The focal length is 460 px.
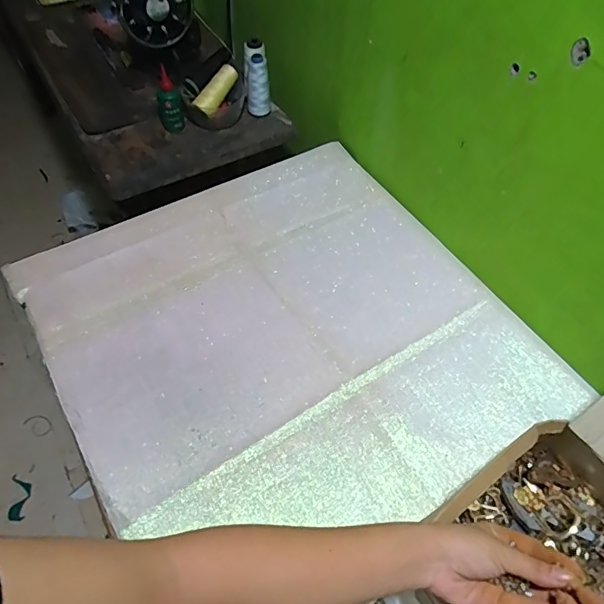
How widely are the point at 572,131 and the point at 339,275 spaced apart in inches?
13.91

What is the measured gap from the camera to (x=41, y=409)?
1358mm

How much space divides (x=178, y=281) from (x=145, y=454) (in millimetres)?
266

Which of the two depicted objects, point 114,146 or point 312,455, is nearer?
point 312,455

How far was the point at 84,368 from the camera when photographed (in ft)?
2.009

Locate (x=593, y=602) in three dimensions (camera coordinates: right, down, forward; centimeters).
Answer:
(20.8, 21.5, 32.8)

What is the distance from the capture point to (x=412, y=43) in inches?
26.21

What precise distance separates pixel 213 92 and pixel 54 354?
57.2cm

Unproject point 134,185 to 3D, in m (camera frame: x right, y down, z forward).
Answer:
(-0.305, -0.212, 0.837)

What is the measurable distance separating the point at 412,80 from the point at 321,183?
0.221 metres

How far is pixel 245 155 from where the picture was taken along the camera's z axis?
92.4cm

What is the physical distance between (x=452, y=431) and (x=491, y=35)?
1.577ft

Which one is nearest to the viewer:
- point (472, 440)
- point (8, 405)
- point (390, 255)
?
point (472, 440)

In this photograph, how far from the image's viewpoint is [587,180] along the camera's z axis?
503 mm

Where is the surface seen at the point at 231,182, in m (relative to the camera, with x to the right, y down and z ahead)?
(-0.126, -0.214, 0.824)

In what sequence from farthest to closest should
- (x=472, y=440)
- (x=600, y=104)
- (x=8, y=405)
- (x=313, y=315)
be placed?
(x=8, y=405) → (x=313, y=315) → (x=472, y=440) → (x=600, y=104)

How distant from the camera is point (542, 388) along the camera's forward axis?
0.618m

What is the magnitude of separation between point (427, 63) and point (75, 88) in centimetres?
70.2

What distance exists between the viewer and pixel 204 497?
529 millimetres

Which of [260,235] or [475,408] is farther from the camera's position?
[260,235]

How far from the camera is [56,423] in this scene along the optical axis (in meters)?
1.340

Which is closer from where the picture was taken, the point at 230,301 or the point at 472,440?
the point at 472,440

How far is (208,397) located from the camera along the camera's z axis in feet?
1.962
